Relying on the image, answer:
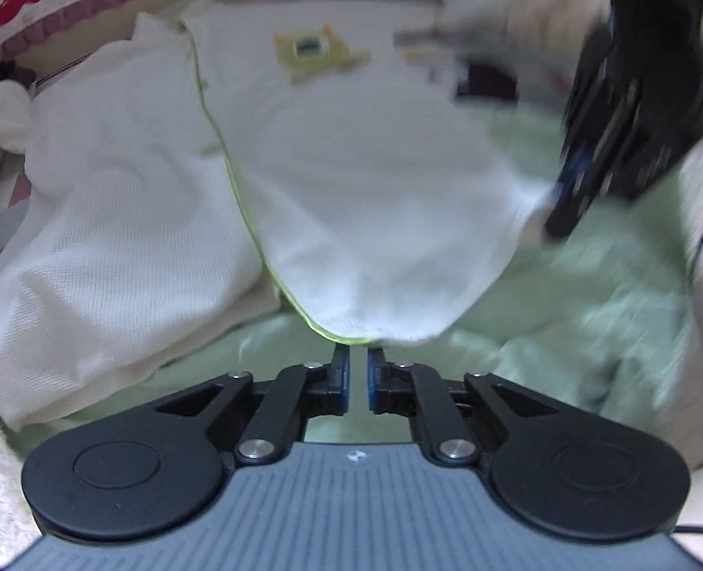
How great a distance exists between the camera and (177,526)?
4.2 cm

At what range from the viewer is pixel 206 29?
1.254ft

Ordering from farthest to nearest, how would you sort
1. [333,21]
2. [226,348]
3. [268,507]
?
[333,21] → [226,348] → [268,507]

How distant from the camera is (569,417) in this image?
6.6 centimetres

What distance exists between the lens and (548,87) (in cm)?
39.3

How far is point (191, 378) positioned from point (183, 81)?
0.36 m

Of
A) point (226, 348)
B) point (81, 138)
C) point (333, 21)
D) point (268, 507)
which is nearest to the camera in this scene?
point (268, 507)

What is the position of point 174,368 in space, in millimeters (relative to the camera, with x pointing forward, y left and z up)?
(214, 125, -59)

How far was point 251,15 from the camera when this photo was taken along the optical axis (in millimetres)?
410

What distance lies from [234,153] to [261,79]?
0.431ft

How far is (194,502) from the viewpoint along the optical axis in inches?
1.85

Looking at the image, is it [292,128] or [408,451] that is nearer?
[408,451]

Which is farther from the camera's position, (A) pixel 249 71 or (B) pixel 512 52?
(B) pixel 512 52

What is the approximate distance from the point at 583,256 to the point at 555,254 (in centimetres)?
3.7

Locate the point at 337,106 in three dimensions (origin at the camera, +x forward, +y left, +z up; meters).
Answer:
(0.325, 0.016, 0.186)

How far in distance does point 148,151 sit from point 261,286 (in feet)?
0.67

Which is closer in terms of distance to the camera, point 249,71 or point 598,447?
point 598,447

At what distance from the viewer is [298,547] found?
0.137 feet

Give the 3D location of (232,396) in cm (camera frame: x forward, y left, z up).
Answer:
(8.0, 3.0, -2.8)

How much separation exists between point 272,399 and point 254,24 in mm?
546

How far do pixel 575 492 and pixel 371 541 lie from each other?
3.8cm

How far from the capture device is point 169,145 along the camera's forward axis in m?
0.29

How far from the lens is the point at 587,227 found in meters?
0.29
